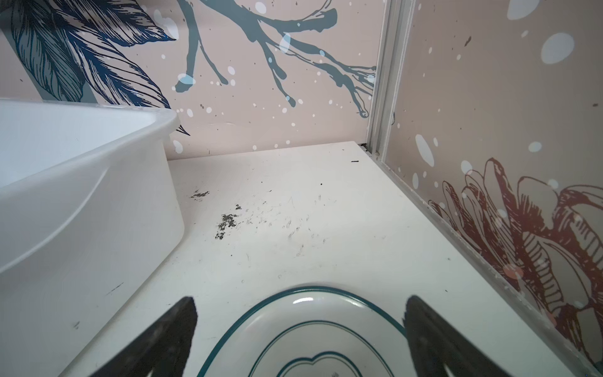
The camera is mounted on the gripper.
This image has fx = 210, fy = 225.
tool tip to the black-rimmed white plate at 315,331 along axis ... 2.0 inches
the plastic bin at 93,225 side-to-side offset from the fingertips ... left 5.7 inches
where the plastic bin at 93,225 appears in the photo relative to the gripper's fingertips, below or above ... above
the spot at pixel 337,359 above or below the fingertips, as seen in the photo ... below
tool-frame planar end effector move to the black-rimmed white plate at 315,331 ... right 0.6 inches, then down 4.2 inches
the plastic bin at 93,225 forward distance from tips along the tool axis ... 2.4 inches
